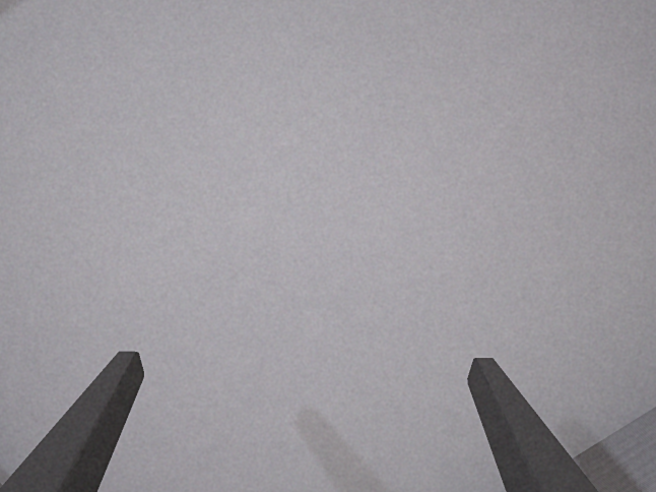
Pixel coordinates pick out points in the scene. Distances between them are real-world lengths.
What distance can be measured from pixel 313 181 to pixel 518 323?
0.320ft

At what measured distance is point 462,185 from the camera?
0.152 meters

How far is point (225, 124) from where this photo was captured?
0.452ft

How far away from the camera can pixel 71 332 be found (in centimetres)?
14.5

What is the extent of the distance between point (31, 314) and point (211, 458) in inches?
3.33

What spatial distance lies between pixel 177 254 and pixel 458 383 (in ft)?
0.390

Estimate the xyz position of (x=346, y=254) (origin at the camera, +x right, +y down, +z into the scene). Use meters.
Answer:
(0.007, 0.003, 0.152)

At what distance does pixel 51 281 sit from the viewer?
0.462 ft

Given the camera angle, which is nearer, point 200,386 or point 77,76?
point 77,76

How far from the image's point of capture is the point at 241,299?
0.151 meters

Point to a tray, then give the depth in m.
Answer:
(316, 239), 0.150 m

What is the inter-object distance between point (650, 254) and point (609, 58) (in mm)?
76

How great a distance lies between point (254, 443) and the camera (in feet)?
0.536

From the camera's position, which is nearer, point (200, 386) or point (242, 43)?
point (242, 43)

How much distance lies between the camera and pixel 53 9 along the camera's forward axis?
125 millimetres

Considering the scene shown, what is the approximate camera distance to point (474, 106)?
0.482 feet

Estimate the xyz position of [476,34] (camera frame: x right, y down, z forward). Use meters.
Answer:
(0.049, -0.070, 0.142)
